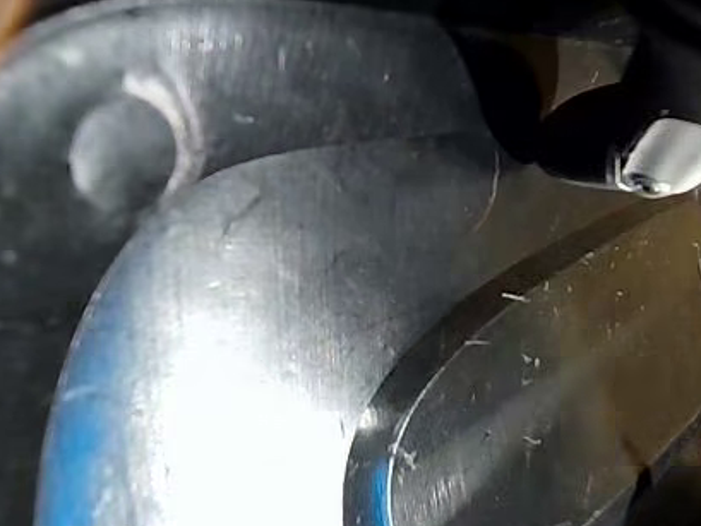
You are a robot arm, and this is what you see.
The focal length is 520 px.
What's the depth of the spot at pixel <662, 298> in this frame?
The depth is 0.122 meters.
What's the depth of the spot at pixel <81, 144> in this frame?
The depth is 0.057 meters.
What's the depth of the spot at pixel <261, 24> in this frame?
The depth is 0.065 meters.
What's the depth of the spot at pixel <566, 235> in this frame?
The depth is 0.101 meters.
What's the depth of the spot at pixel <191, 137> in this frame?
The depth is 0.063 meters.
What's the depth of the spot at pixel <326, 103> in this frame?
The depth is 0.070 meters.
